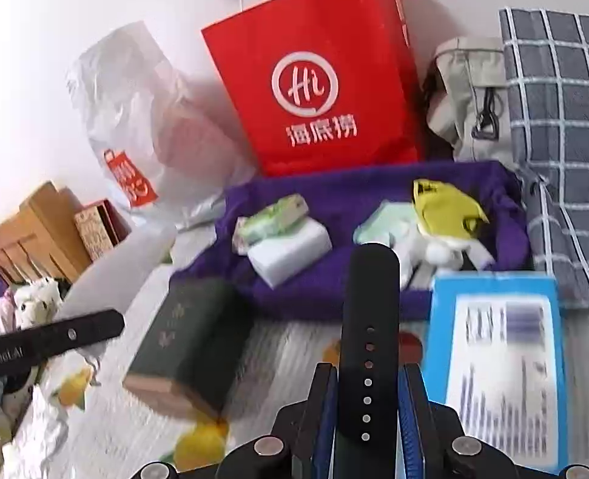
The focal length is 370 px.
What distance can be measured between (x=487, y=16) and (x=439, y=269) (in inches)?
14.75

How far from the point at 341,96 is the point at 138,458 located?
1.468 feet

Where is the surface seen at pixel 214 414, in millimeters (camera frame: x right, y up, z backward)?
(-73, -144, -287)

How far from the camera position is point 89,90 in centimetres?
42.9

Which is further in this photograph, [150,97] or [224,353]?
[150,97]

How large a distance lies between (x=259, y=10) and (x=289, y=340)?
375 millimetres

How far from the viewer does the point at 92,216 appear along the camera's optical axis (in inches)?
35.58

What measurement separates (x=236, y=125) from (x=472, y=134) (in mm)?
395

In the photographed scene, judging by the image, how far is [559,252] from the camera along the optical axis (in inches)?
9.81

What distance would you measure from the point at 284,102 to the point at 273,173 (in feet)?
0.39

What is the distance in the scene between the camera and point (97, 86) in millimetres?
425

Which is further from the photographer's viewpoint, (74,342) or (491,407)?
(74,342)

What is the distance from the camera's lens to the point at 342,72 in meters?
0.41

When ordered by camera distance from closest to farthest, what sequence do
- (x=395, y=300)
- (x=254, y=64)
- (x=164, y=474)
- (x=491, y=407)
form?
(x=164, y=474) < (x=395, y=300) < (x=491, y=407) < (x=254, y=64)

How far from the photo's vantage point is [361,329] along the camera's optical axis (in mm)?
128

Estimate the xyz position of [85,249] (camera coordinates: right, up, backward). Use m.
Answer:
(-0.625, -0.013, -0.986)

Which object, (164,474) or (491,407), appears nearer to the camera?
(164,474)

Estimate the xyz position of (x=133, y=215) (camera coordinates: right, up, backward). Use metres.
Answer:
(-0.286, 0.047, -0.616)

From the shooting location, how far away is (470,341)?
0.659ft

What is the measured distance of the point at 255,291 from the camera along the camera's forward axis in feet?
1.16

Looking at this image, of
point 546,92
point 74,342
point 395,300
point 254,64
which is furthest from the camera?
point 254,64

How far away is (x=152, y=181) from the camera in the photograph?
1.659 feet

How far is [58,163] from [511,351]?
110.7 cm
